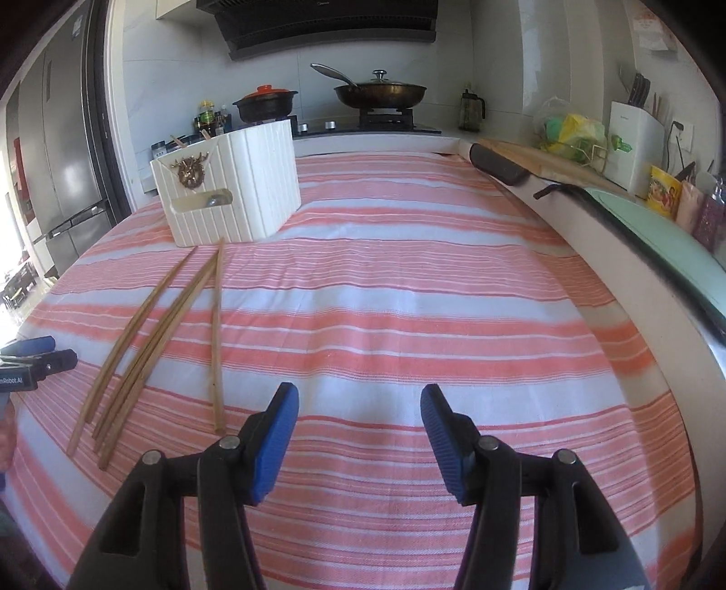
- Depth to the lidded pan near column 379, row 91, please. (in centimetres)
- 65.8 centimeters
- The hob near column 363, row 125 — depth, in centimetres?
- 77.4 centimeters
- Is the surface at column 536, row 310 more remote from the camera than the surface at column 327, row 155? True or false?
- false
